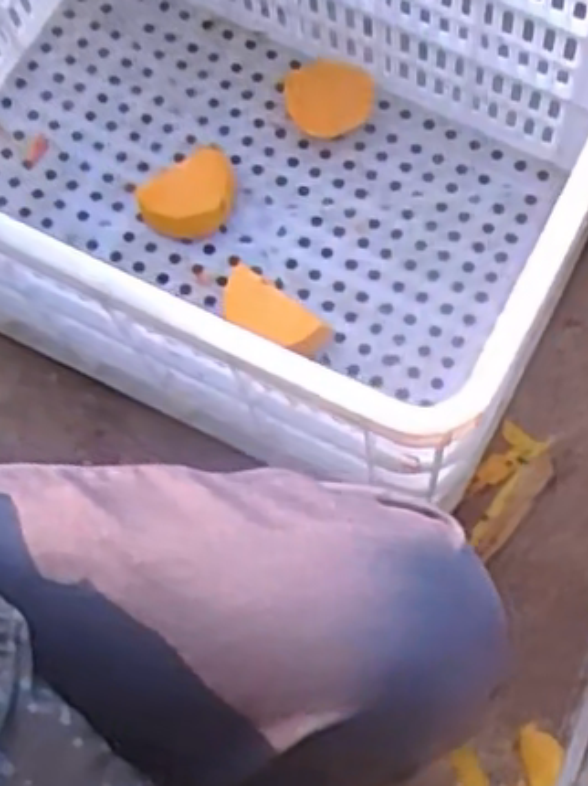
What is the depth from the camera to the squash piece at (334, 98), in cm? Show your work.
Edge pixels: (283, 98), (375, 98)
Actual span parallel to the image plane ≈ 7.5 cm
Span in the image = 375 − 283 = 92 px
Focal length ≈ 1100 px
Distance from the camera = focal length × actual span / span in the image = 1100 × 7.5 / 92 = 89.7 cm
